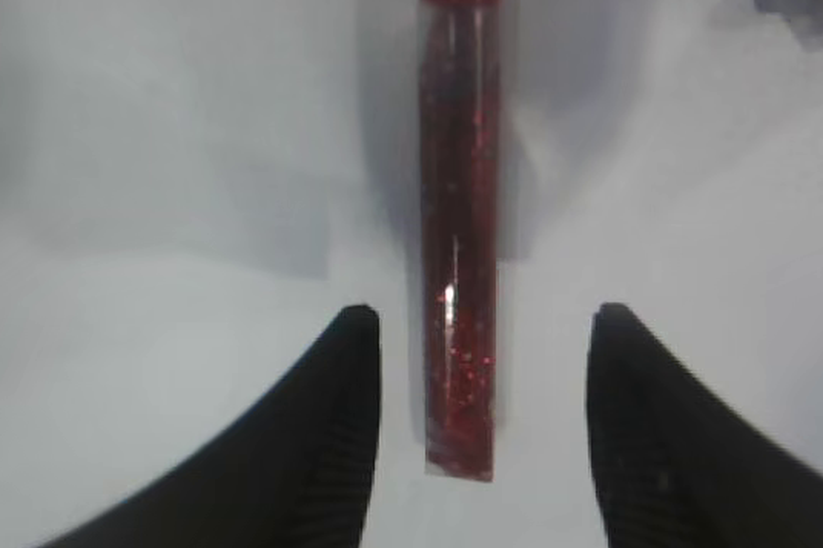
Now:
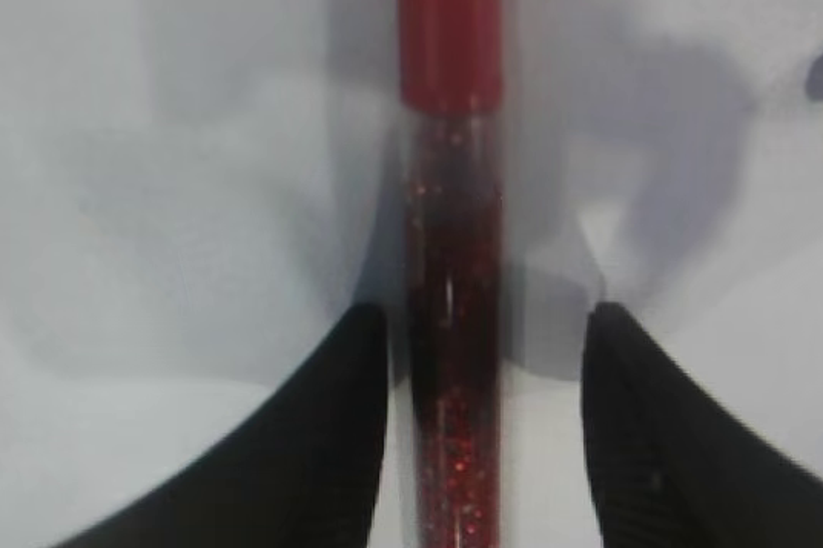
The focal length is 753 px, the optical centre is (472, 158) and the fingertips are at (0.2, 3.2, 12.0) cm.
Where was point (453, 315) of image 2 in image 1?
[460, 181]
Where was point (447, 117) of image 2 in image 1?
[456, 8]
